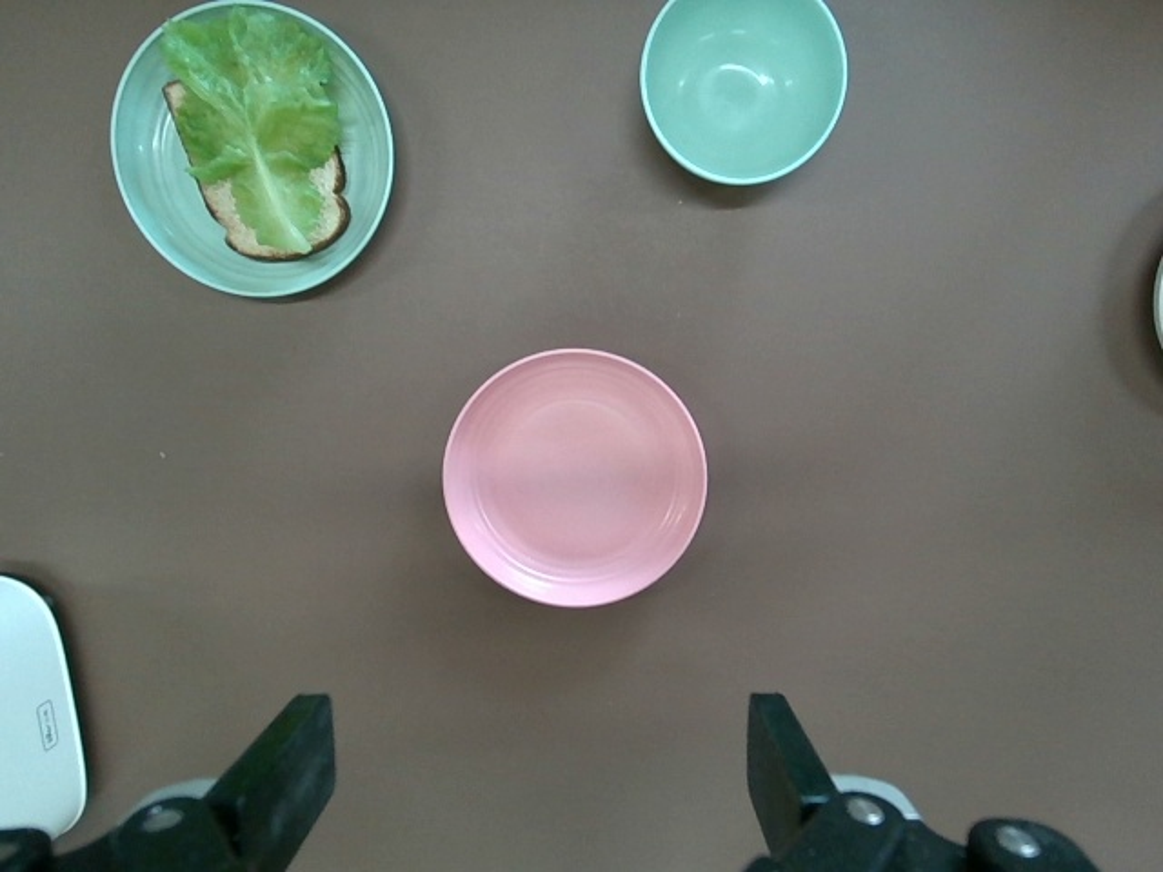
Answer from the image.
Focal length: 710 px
Give me the width of the pink plate at (575, 476), please. Reply in plain English.

My estimate is 0.196 m.

What's the camera's distance to the pink plate at (575, 476)? Reply in plain English.

Around 0.551 m.

